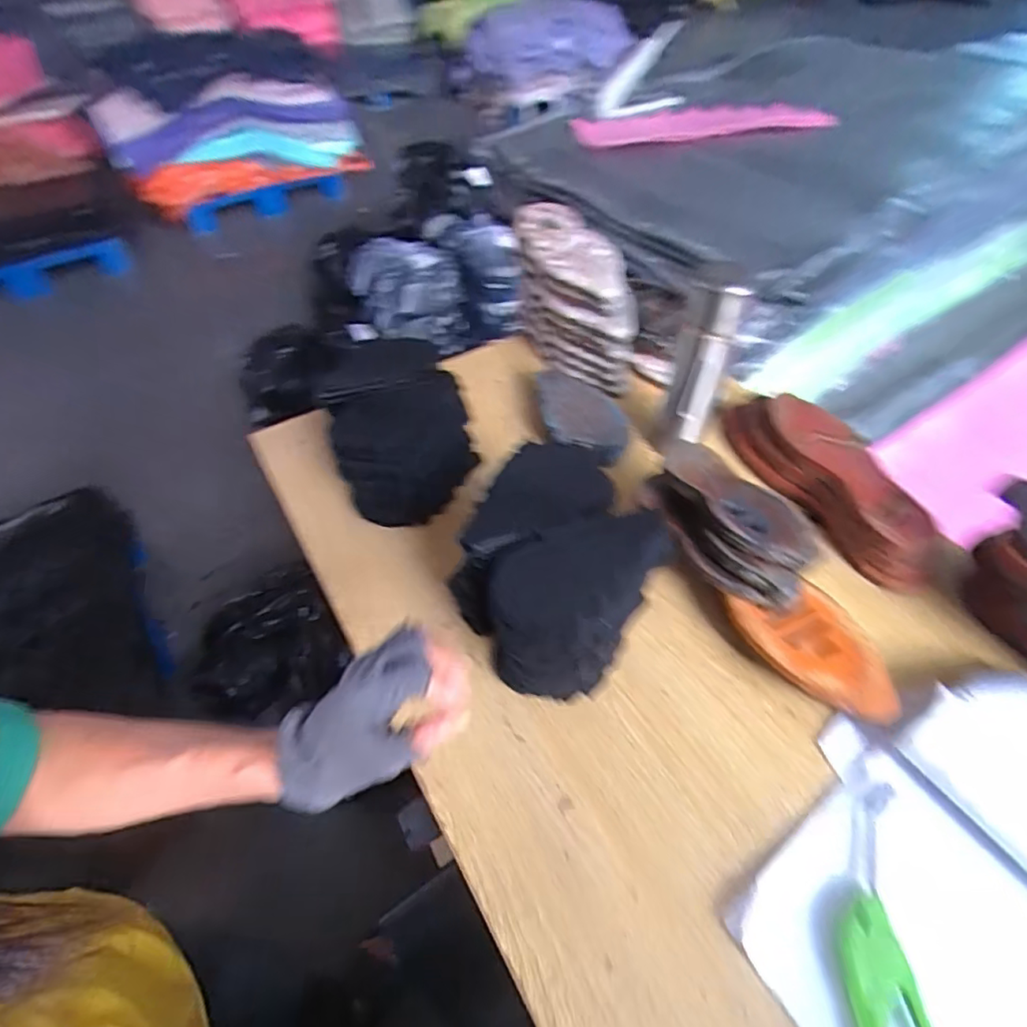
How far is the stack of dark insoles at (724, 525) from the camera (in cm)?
58.5
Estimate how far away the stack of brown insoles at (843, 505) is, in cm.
69.7
